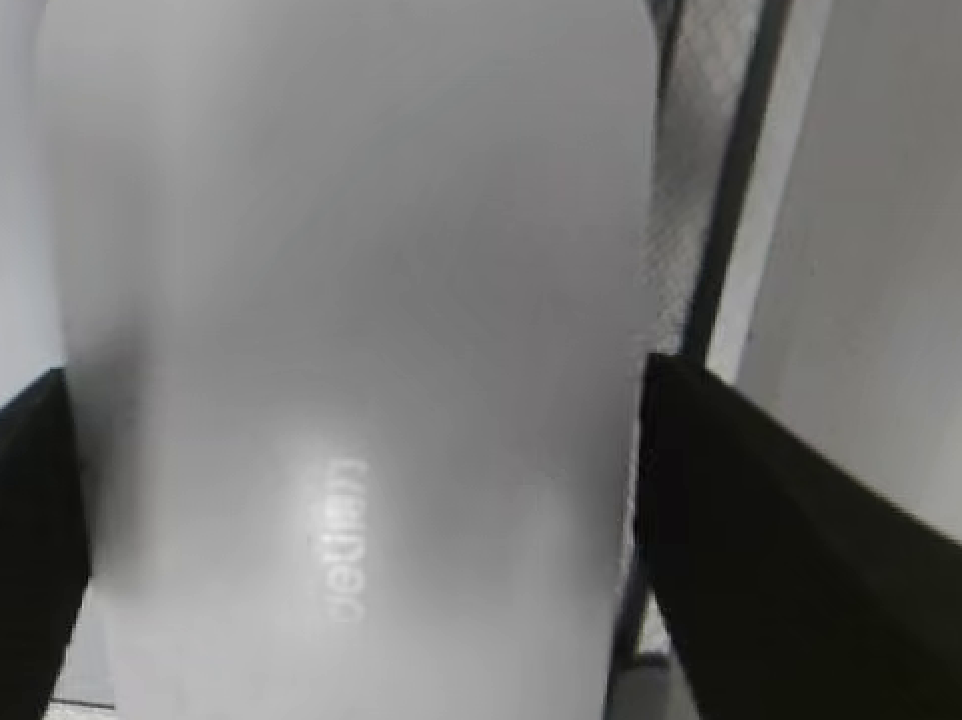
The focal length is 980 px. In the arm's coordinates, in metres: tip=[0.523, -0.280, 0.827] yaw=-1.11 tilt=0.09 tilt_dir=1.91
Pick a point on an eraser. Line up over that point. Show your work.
Eraser: pixel (352, 320)
Where the gripper would land: (364, 426)
Offset right in the image ≈ -0.001 m
Offset up in the image ≈ 0.021 m
Image right, in the arm's axes = (cos(yaw), sin(yaw)) = (cos(-1.11), sin(-1.11)) = (0.445, -0.896)
Image up, in the arm's axes = (-sin(yaw), cos(yaw)) = (0.896, 0.445)
Move = offset right * image right + offset up * image up = -0.001 * (0.445, -0.896) + 0.021 * (0.896, 0.445) = (0.018, 0.010) m
New position = tip + move = (0.523, -0.280) + (0.018, 0.010) = (0.541, -0.270) m
Distance to move = sqrt(0.018^2 + 0.010^2) = 0.021 m
Already lined up (within 0.02 m)? 0.021 >= 0.02, so no
